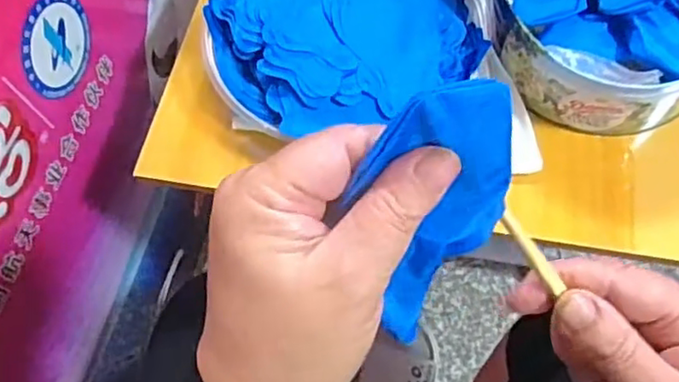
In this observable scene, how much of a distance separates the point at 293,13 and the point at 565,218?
0.867 feet

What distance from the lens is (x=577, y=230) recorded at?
0.464m

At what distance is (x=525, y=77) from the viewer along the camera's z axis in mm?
484

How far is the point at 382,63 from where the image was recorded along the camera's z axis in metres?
0.489

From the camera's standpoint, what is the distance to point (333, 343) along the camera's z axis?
0.212 meters

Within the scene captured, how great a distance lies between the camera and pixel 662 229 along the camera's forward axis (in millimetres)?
465

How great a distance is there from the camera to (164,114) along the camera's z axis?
526mm

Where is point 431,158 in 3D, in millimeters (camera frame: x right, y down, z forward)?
(32, -12, 215)

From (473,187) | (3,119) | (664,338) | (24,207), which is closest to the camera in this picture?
(473,187)

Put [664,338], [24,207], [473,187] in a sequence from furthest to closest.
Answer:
[24,207] → [664,338] → [473,187]

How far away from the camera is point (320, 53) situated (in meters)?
0.480

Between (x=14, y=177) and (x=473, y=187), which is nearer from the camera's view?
(x=473, y=187)

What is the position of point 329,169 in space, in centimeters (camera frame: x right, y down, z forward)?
(-0.3, -0.8, 22.0)

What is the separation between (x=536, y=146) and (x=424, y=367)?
0.471 metres

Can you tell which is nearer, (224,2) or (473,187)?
(473,187)

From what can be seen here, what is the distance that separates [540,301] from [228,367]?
129mm

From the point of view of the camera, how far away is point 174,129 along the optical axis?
52.0 centimetres

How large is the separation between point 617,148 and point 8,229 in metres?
0.494

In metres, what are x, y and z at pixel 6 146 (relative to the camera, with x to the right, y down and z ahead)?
(-0.258, -0.035, 0.481)

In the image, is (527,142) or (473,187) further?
(527,142)

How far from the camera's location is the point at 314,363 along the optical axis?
21.0 cm

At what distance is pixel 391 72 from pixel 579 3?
159 millimetres

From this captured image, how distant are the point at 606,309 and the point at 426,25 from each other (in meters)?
0.320
